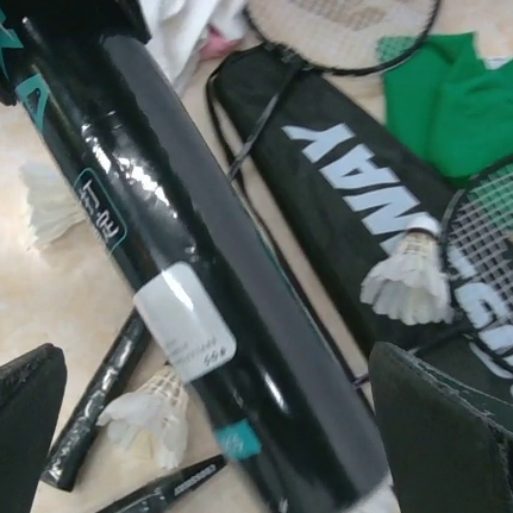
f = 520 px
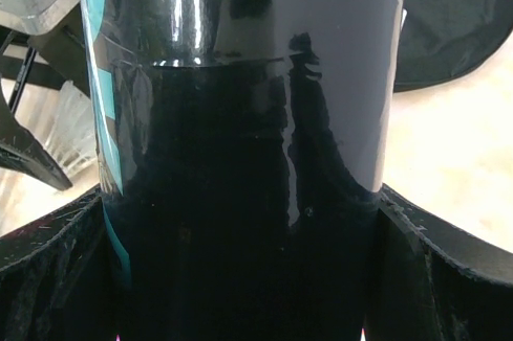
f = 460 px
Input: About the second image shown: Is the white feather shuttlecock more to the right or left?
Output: left
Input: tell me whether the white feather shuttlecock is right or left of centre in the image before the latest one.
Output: left
